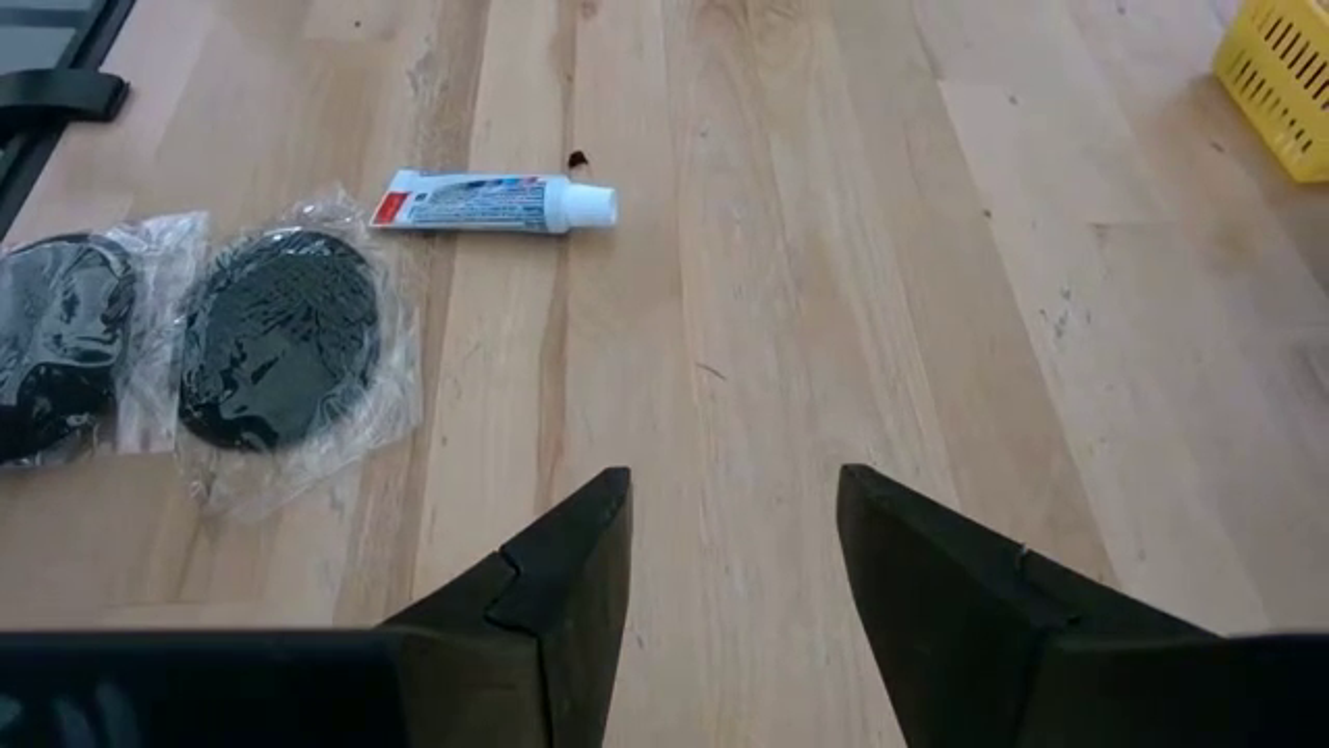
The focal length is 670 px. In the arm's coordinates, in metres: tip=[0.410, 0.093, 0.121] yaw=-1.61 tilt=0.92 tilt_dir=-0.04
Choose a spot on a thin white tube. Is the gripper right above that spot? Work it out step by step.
Thin white tube: pixel (495, 206)
Spot straight below the gripper: (705, 642)
Offset right in the picture ≈ -0.084 m
Offset up in the picture ≈ 0.164 m
Picture right, in the arm's axes = (cos(yaw), sin(yaw)) = (cos(-1.61), sin(-1.61)) = (-0.039, -0.999)
Picture up, in the arm's axes = (-sin(yaw), cos(yaw)) = (0.999, -0.039)
Move = offset right * picture right + offset up * picture up = -0.084 * (-0.039, -0.999) + 0.164 * (0.999, -0.039) = (0.167, 0.078) m
Target = tip + move = (0.410, 0.093) + (0.167, 0.078) = (0.577, 0.171) m
Distance to move = sqrt(0.167^2 + 0.078^2) = 0.184 m
Lined up (within 0.02 m)? 0.184 >= 0.02, so no
